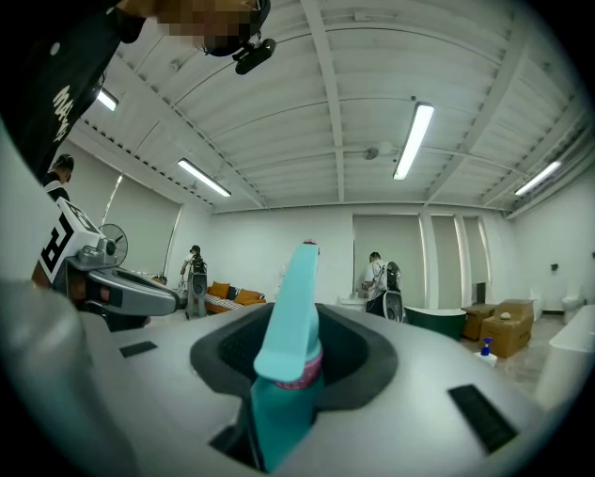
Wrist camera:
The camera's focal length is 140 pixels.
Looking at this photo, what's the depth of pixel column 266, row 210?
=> Approx. 3.53 m
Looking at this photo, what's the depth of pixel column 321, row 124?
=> Approx. 1.40 m
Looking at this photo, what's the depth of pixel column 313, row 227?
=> Approx. 3.03 m
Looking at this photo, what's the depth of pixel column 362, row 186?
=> Approx. 2.51 m
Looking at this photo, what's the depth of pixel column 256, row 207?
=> Approx. 3.45 m
